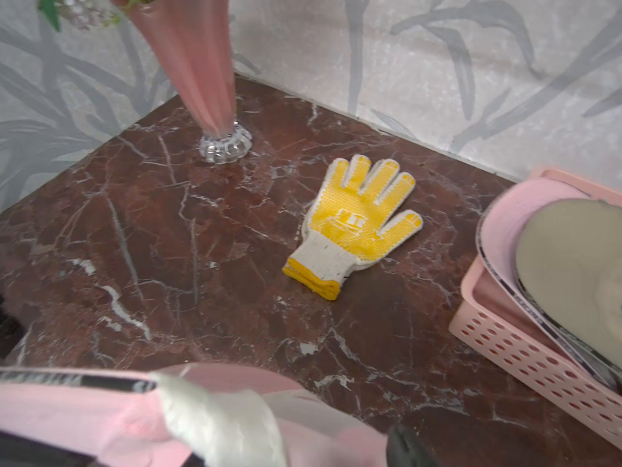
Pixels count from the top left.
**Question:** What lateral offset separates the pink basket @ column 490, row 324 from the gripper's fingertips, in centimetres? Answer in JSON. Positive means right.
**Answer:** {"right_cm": 16.6}

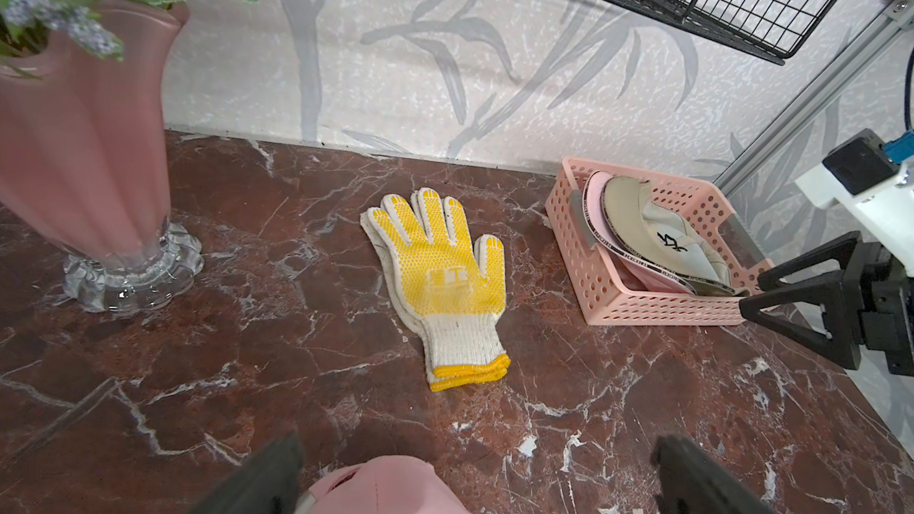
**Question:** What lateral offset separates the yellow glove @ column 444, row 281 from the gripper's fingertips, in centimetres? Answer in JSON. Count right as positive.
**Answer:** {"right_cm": -3.6}

